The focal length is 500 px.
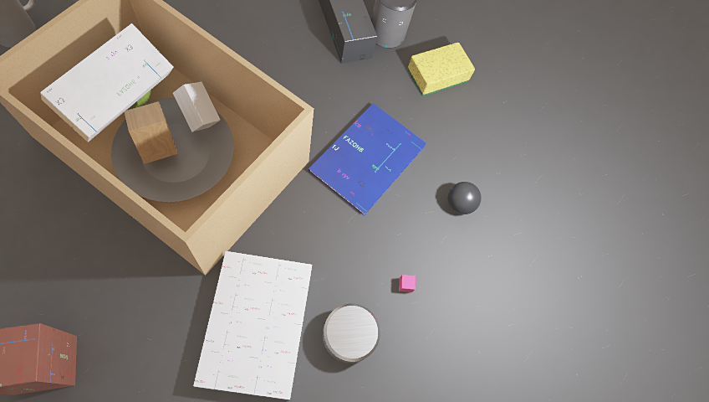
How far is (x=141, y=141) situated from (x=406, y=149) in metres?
0.44

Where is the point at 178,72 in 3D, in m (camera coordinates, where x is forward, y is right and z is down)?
(0.912, -0.322, -0.235)

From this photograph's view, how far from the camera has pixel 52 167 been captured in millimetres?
816

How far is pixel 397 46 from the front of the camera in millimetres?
1003

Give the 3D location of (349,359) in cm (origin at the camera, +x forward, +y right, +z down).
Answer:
(72.9, -0.8, 23.2)

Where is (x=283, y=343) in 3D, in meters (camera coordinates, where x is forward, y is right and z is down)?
(0.737, -0.106, 0.211)

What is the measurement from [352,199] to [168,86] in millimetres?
391

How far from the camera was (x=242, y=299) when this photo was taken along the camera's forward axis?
753mm

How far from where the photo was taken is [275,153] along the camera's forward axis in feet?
2.31

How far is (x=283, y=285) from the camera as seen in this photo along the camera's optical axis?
0.77 metres

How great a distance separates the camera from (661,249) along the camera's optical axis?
904 mm

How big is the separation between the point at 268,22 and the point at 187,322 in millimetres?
591

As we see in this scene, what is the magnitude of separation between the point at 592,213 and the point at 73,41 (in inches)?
36.27

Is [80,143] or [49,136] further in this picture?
[80,143]

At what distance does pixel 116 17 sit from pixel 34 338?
50.9cm

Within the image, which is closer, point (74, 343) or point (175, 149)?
point (74, 343)

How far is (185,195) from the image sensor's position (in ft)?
2.64

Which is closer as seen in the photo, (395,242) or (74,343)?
(74,343)

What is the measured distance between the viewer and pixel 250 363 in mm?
720

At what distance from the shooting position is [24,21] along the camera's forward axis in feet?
2.85

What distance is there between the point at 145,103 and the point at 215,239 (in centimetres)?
30.9
